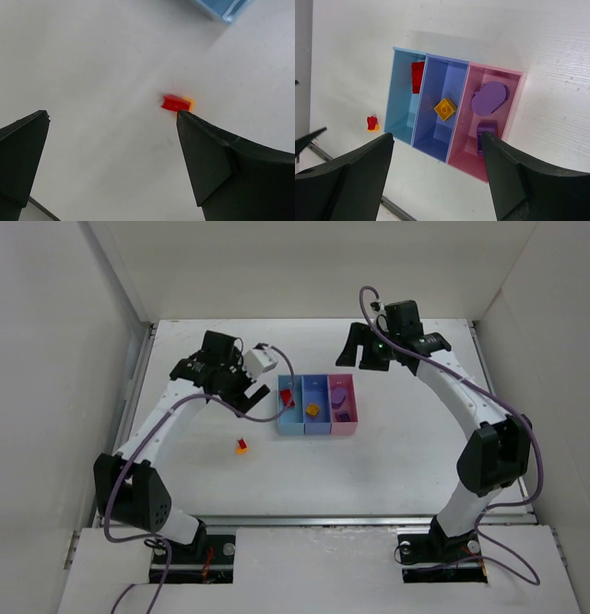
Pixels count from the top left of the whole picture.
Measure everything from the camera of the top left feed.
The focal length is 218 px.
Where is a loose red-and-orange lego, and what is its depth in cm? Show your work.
Position in the image: (177, 103)
Opposite edges: (163, 103), (192, 110)
Size in the image = sqrt((192 - 163)^2 + (110 - 103)^2) = 30 px
Real size ≈ 4.1 cm
Distance = focal length * real size / size in the image = 218 * 4.1 / 30 = 29.8 cm
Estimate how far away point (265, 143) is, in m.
0.284
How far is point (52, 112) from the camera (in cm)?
34.9
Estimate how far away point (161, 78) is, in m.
0.289
